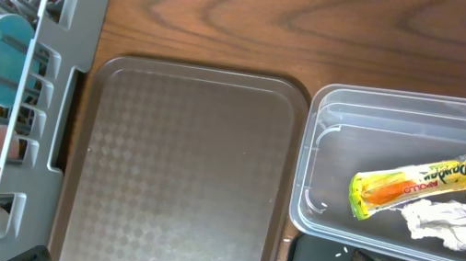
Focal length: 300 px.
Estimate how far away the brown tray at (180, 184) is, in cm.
41.8
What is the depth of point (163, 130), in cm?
40.7
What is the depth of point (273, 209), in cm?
35.9
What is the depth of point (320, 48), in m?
0.364
